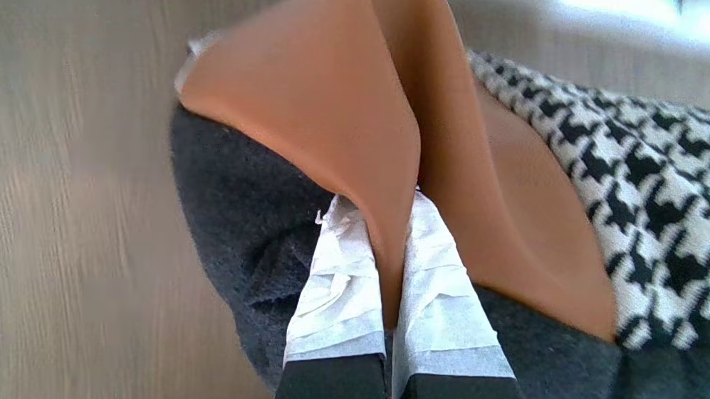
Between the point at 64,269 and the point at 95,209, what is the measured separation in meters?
0.074

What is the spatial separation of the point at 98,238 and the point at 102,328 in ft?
0.352

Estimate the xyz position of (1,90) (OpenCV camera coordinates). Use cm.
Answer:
(-35.3, -10.9, 44.8)

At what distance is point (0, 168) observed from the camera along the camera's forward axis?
17.93 inches

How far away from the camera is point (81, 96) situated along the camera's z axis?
1.565 ft

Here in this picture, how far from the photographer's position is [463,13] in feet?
1.918

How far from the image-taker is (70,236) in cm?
48.9

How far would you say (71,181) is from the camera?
483mm

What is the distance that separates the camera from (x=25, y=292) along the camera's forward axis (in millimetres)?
479

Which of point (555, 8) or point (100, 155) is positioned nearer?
point (100, 155)

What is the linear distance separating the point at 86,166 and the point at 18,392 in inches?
10.48

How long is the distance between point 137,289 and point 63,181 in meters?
0.145

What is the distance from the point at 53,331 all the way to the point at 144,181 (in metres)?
0.197

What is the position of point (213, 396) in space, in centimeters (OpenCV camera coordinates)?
(-18.3, 25.5, 57.8)

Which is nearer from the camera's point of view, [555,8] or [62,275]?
[62,275]

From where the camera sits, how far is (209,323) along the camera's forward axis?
563mm

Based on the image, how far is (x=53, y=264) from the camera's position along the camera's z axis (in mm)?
485

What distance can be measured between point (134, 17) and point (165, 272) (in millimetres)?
285

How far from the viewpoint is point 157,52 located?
1.646 ft

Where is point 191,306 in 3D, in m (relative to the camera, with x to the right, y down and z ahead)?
(-0.201, 0.132, 0.552)
